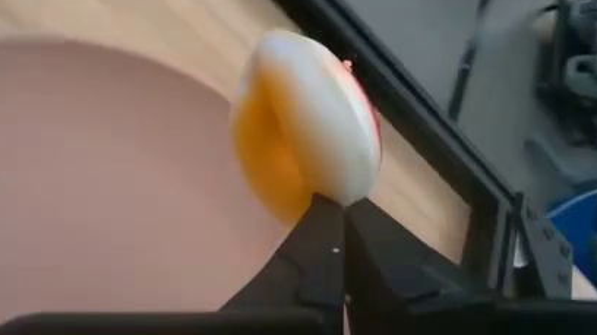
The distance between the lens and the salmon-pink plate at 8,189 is 5.6 inches.
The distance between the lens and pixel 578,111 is 99.0 inches.
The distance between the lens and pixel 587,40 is 101.8 inches.
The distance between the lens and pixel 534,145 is 90.5 inches.
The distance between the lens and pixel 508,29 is 97.9 inches.
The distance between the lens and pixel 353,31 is 9.4 inches.
